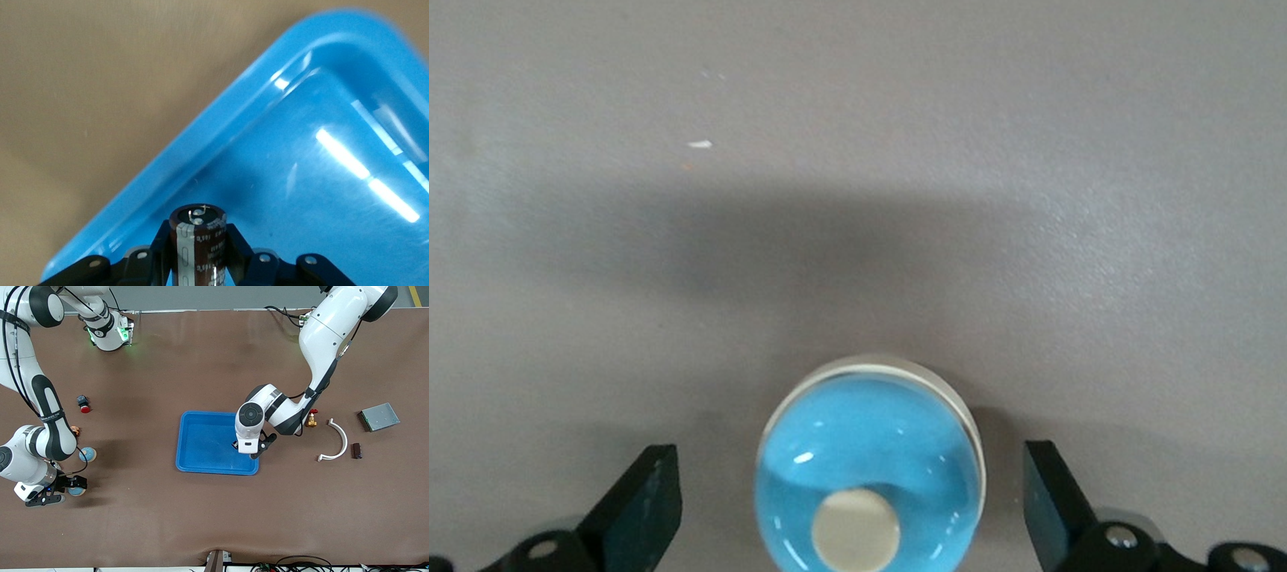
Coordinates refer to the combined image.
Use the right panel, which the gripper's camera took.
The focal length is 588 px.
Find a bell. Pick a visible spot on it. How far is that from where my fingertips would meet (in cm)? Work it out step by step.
Where the fingertips would meet: at (850, 453), depth: about 16.4 cm
Bell: at (870, 493), depth: about 13.4 cm
Ahead = object depth - fingertip depth = 13.4 - 16.4 = -3.0 cm
Right of the fingertips: about 0.6 cm
Down from the fingertips: about -0.2 cm
Total distance = sqrt(ahead^2 + right^2 + down^2) = sqrt((-3.0)^2 + 0.6^2 + (-0.2)^2) = 3.1 cm
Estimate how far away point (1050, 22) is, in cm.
16.6
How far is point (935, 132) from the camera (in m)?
0.168
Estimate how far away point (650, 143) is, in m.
0.174
